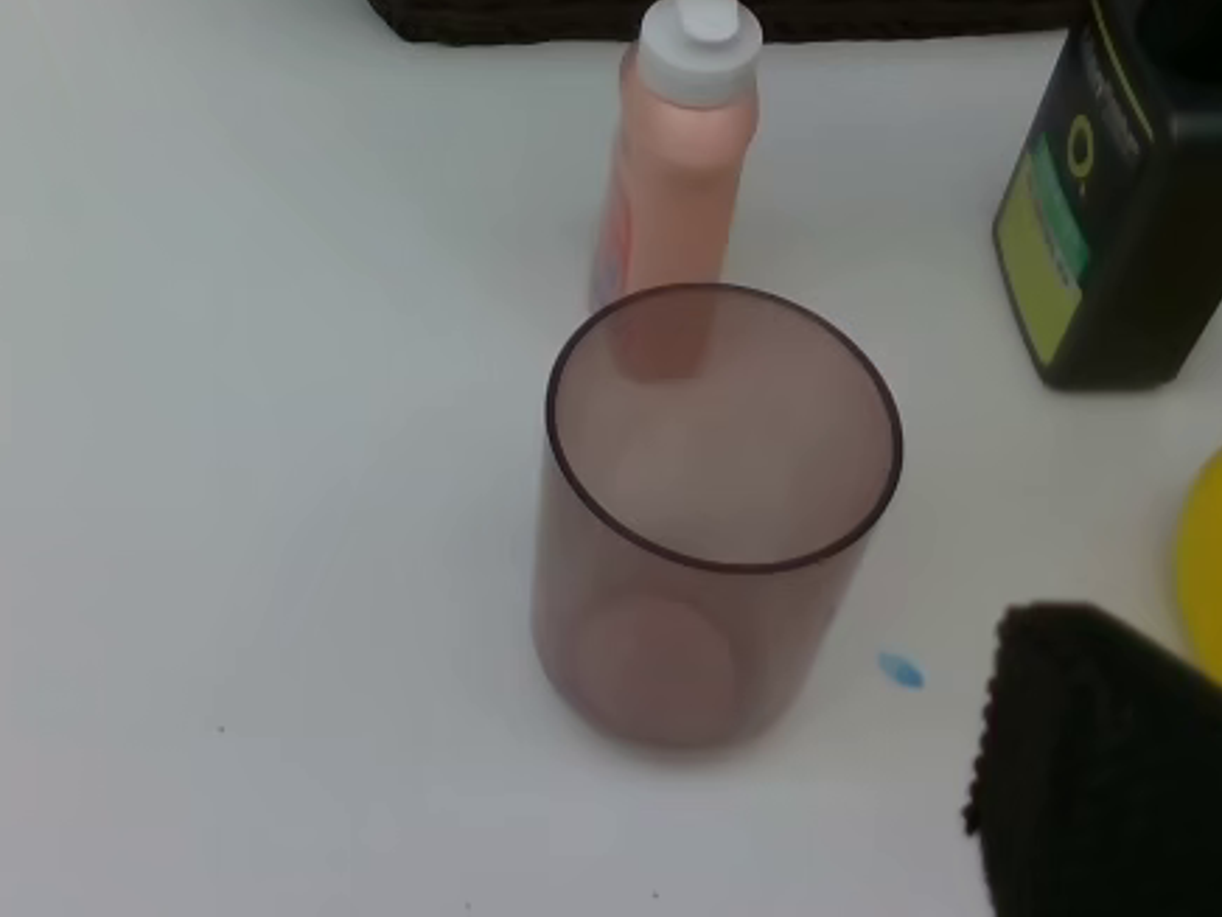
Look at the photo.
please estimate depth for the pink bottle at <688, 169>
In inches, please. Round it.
The pink bottle at <688, 169> sits about 16 inches away.
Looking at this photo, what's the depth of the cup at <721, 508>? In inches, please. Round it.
Estimated at 15 inches.
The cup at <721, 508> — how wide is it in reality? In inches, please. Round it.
3 inches
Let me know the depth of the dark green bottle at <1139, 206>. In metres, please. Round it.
Its depth is about 0.40 metres.
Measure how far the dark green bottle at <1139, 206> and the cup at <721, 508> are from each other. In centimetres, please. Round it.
Around 12 centimetres.
